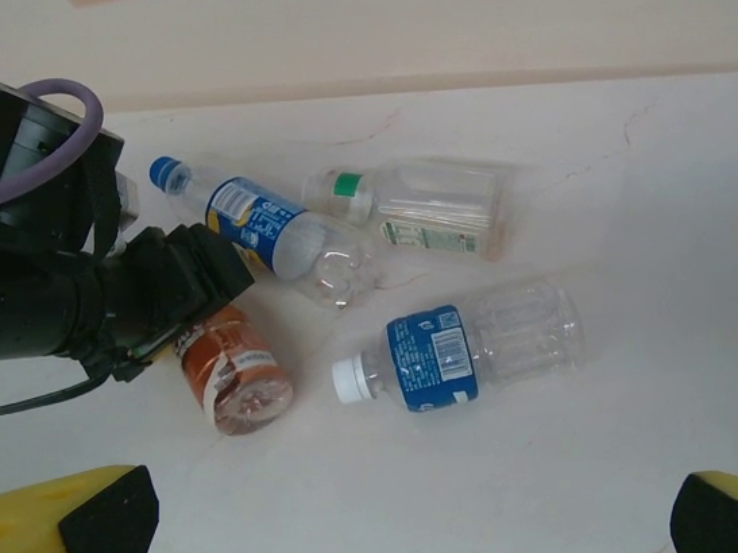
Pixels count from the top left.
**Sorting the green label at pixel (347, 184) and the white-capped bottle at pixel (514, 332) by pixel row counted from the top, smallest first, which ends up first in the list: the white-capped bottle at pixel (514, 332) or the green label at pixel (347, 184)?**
The green label.

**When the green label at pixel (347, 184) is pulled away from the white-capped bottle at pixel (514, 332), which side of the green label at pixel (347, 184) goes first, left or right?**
Left.

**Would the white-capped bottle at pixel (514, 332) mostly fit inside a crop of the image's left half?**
No.

